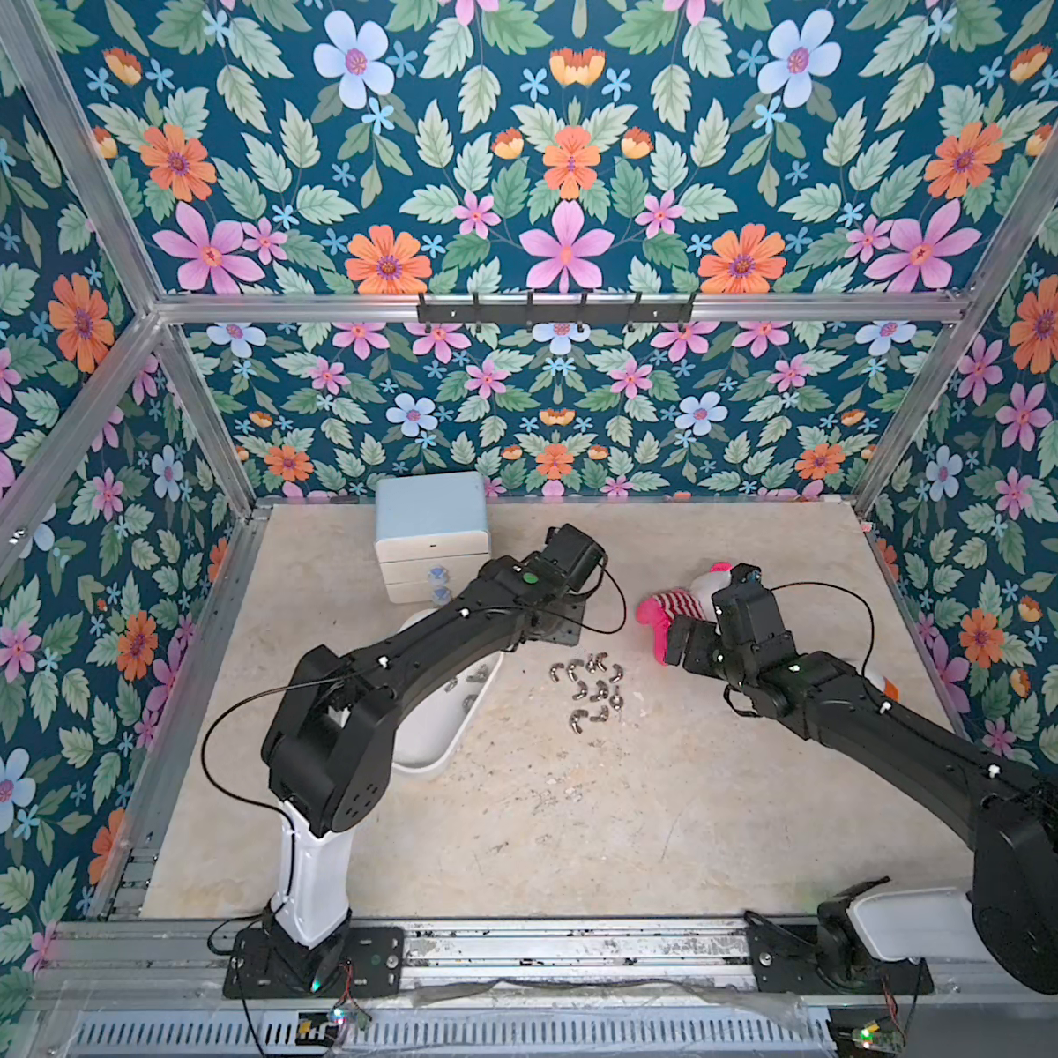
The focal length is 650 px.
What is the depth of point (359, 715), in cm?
48.6
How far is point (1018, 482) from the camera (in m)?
0.885
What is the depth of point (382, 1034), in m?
0.713
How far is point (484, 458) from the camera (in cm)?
119.0
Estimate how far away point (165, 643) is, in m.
1.029
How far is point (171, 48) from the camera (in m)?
0.720
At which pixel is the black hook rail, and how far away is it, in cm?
(528, 311), 93.7 cm
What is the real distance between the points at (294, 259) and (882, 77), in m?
0.763
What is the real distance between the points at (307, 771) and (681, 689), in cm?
62.1
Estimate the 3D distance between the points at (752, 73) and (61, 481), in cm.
92.3
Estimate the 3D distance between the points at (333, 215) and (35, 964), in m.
0.988
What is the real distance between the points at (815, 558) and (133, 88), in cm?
118.3
